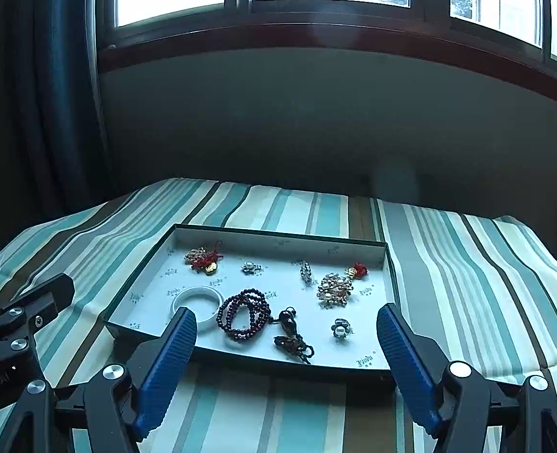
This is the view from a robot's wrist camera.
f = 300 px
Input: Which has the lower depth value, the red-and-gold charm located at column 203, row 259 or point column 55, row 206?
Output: red-and-gold charm located at column 203, row 259
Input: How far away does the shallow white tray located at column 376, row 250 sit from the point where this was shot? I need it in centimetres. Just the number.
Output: 41.1
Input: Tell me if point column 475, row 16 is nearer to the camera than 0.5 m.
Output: No
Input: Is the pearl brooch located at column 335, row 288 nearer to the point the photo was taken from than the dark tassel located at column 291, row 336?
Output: No
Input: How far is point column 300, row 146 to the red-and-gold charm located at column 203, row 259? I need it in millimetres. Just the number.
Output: 528
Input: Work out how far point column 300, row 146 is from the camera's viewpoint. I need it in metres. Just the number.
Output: 0.840
